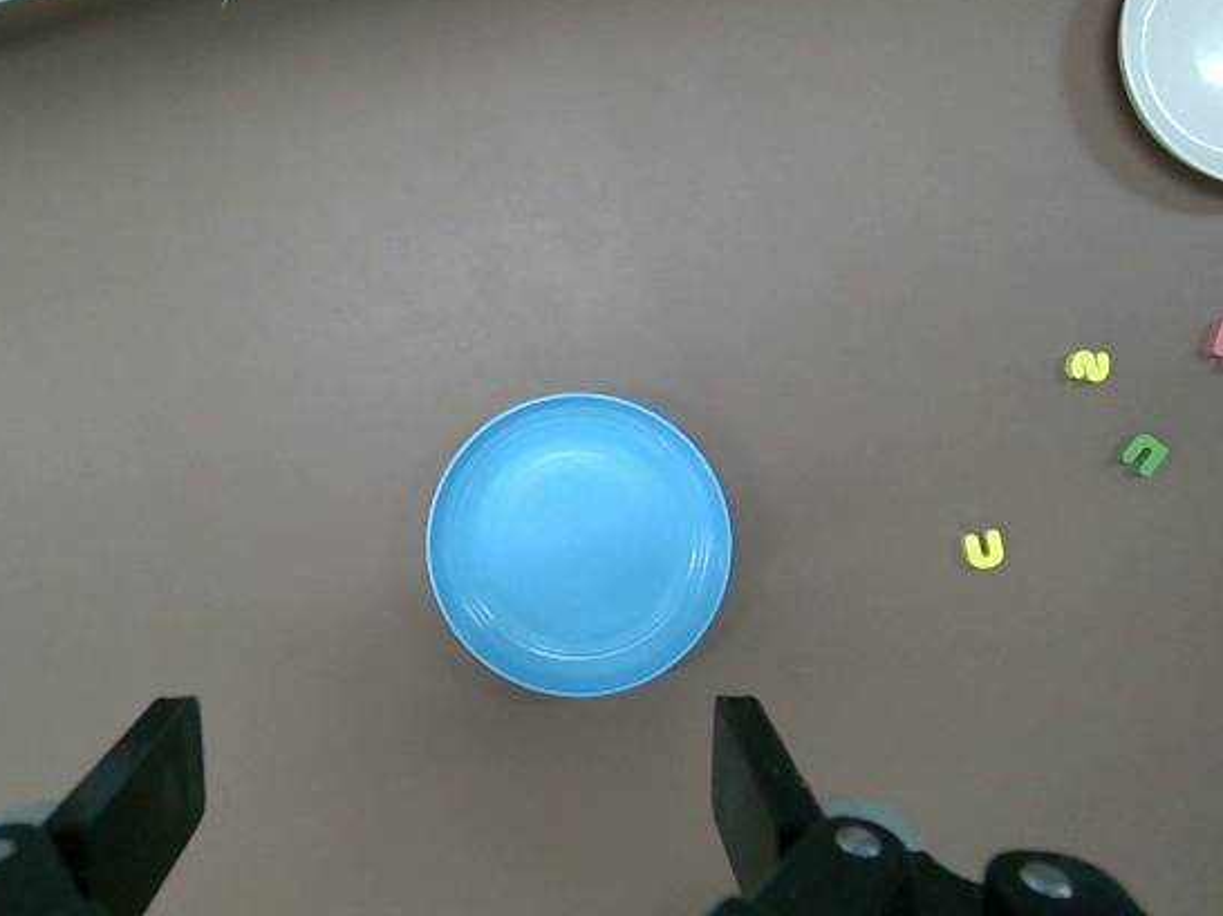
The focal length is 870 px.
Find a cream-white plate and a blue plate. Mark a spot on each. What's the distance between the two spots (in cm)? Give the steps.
Cream-white plate: pixel (1172, 19), depth ≈ 56.5 cm
Blue plate: pixel (581, 534), depth ≈ 57.6 cm
Gap in the image plane ≈ 51.5 cm
Depth gap = 57.6 - 56.5 = 1.1 cm
Distance = sqrt(gap in the image plane^2 + depth gap^2) = sqrt(51.5^2 + 1.1^2) = 51.5 cm
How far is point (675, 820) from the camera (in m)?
0.580
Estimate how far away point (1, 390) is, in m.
0.594
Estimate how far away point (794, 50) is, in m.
0.577
